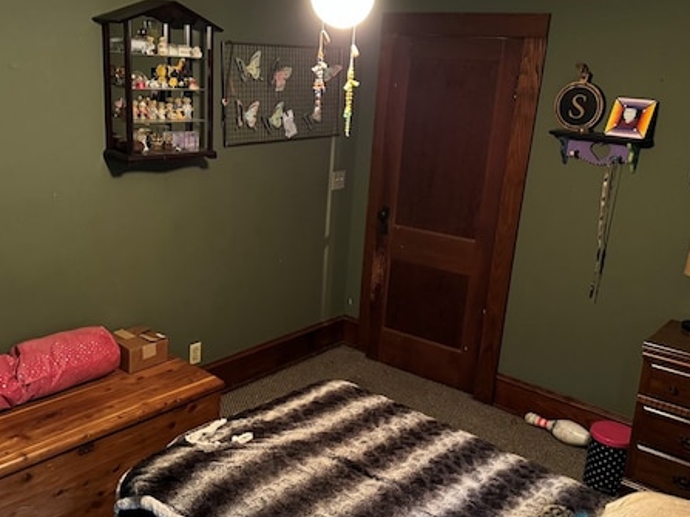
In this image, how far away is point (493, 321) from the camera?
3944 mm

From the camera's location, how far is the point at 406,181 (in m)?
4.13

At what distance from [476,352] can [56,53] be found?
2659mm

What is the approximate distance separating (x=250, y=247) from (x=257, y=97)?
0.80 meters

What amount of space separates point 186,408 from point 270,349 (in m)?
1.25

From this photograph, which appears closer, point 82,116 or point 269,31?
point 82,116

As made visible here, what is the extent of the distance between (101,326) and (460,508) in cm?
184

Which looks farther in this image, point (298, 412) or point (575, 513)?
point (298, 412)

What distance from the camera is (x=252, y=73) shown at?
11.8 ft

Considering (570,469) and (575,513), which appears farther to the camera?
(570,469)

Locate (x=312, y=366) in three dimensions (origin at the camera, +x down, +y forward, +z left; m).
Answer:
(0.67, 4.33, 0.20)

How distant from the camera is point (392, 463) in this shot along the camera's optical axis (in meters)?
2.31

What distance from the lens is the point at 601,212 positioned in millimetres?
3516

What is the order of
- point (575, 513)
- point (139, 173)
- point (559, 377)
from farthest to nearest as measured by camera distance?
point (559, 377) > point (139, 173) > point (575, 513)

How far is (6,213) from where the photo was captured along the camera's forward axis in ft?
8.88

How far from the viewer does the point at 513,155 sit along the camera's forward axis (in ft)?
12.2

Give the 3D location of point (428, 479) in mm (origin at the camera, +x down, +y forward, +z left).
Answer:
(710, 2243, -267)

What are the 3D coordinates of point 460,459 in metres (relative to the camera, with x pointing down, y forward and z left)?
(0.68, 2.38, -0.39)

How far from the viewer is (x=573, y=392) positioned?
12.3 feet

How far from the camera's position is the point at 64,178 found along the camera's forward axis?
2.88 metres

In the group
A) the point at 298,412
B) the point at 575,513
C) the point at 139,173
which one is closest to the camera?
the point at 575,513

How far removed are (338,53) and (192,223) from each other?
1.37m

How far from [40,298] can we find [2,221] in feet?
1.24
